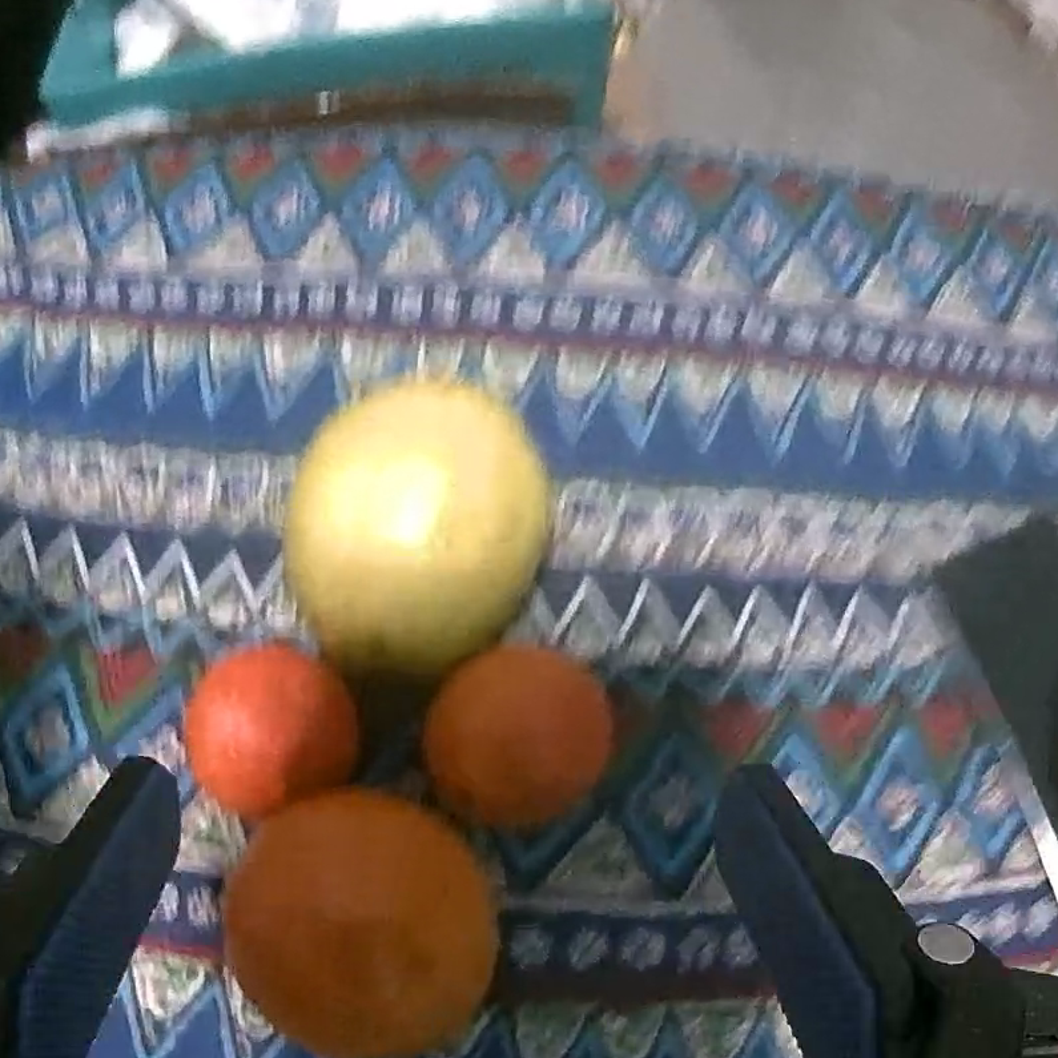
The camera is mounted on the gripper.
Prompt: Is the big yellow fruit at pixel x=423, y=495 narrower than 0.03 meters or not? Answer yes or no.
Response: no

Prompt: Please say which way the small orange at pixel x=268, y=717 must be moved horizontally for it to be centred in this photo.
Response: right

Prompt: Toward the small orange at pixel x=268, y=717, does the big yellow fruit at pixel x=423, y=495 need to move up or down in the image?
Response: down

